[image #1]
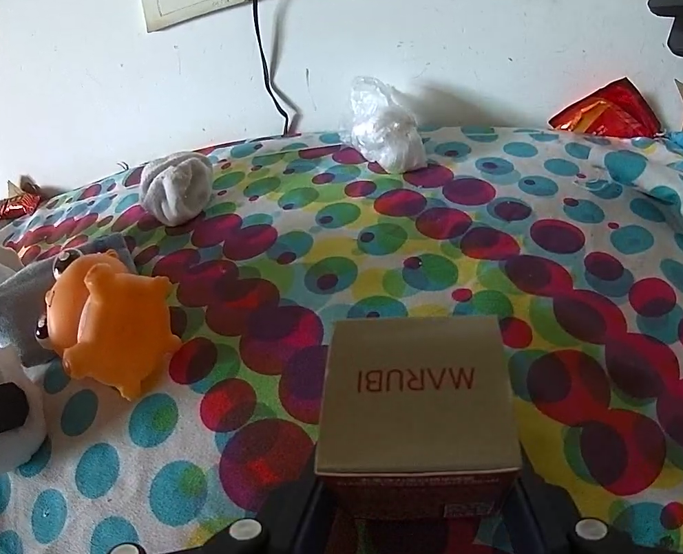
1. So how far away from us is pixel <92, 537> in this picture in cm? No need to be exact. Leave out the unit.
12
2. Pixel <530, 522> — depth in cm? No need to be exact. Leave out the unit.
7
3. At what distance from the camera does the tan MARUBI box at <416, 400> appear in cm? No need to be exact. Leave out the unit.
9
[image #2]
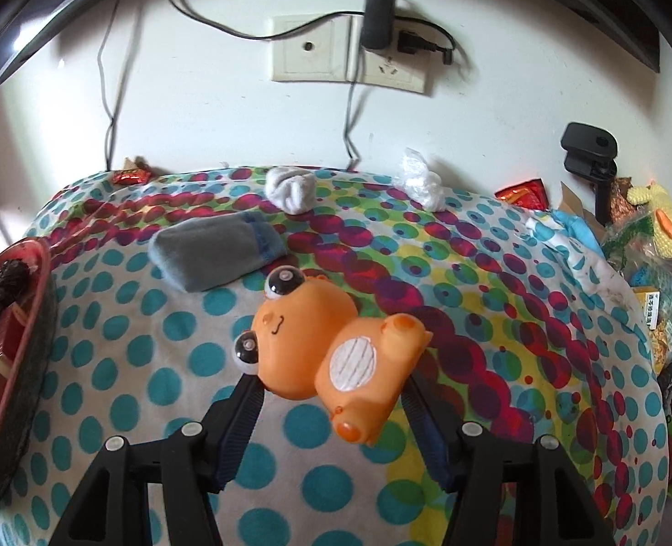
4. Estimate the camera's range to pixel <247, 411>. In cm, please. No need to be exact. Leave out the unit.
8
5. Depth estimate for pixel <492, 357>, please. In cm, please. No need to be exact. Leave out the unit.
16
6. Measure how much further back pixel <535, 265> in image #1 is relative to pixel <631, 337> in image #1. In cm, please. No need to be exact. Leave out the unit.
4
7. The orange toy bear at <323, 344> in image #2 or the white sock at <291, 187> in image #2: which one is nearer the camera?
orange toy bear
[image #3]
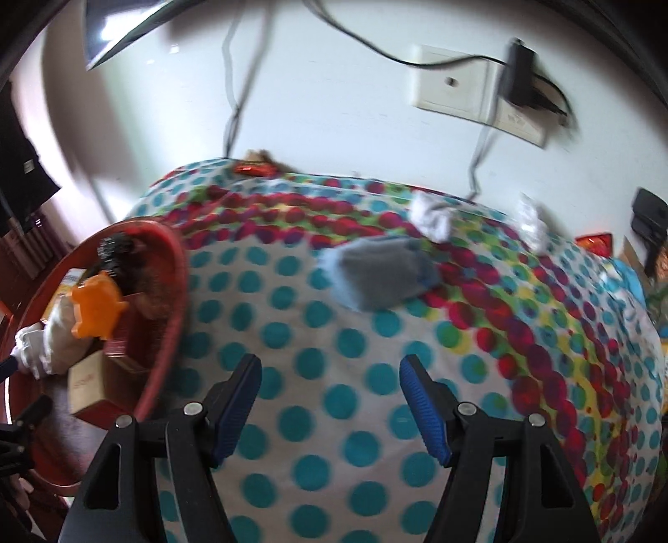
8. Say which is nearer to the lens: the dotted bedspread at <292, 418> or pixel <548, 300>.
dotted bedspread at <292, 418>
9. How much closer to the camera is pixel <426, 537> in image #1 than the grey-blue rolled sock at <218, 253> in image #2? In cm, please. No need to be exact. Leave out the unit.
8
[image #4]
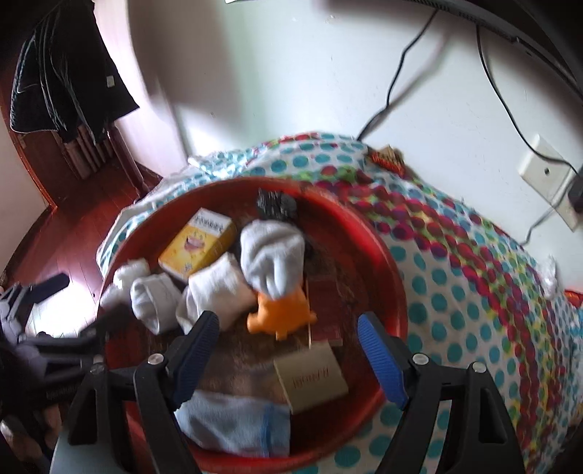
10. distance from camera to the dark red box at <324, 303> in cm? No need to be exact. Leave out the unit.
19
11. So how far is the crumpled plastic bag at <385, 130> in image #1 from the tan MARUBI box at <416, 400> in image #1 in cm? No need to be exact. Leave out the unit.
19
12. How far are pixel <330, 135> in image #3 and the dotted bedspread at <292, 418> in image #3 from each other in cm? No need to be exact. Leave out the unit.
33
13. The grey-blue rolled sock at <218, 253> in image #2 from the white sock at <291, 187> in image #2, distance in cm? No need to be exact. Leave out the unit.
10
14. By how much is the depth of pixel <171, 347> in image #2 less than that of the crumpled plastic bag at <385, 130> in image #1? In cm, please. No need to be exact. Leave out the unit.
9
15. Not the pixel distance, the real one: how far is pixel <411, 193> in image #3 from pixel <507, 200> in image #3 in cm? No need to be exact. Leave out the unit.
14
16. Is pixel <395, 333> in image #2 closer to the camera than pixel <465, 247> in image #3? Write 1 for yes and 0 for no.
1
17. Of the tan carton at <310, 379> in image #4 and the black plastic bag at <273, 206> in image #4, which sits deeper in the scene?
black plastic bag
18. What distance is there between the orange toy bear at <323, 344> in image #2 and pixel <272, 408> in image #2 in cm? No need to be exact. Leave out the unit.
7
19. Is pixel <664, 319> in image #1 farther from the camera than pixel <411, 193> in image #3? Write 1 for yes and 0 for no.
0
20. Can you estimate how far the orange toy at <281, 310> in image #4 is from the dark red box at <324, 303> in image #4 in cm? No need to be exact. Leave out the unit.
5
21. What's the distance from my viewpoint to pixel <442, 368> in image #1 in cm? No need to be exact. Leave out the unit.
9
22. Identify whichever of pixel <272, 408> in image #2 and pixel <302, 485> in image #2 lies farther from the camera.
pixel <272, 408> in image #2
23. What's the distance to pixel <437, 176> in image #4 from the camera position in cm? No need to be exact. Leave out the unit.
32
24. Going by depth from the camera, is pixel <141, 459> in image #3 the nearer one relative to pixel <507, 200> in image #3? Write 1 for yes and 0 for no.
1
